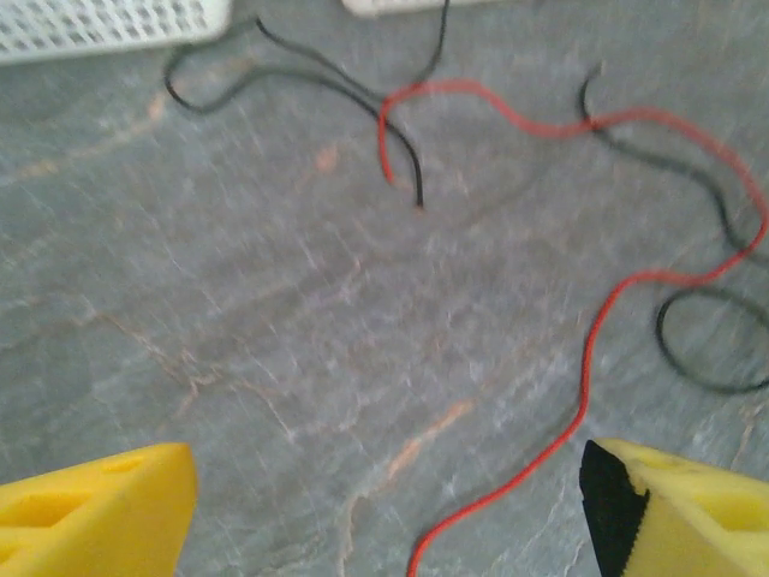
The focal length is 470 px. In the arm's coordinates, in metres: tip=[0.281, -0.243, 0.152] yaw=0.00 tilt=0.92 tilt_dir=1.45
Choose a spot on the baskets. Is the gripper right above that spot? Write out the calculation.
Baskets: pixel (108, 24)
Going straight down, the gripper lands at: (340, 496)
Offset right in the image: about -0.151 m
Offset up in the image: about 0.260 m
Image right, in the arm's axes = (cos(yaw), sin(yaw)) = (cos(0.00), sin(0.00)) = (1.000, 0.000)
Image up, in the arm's axes = (-sin(yaw), cos(yaw)) = (0.000, 1.000)
Move = offset right * image right + offset up * image up = -0.151 * (1.000, 0.000) + 0.260 * (0.000, 1.000) = (-0.151, 0.260) m
Goal = tip + move = (0.281, -0.243) + (-0.151, 0.260) = (0.130, 0.017) m
Length of the move = sqrt((-0.151)^2 + 0.260^2) = 0.301 m
Lined up (within 0.02 m)? 0.301 >= 0.02, so no
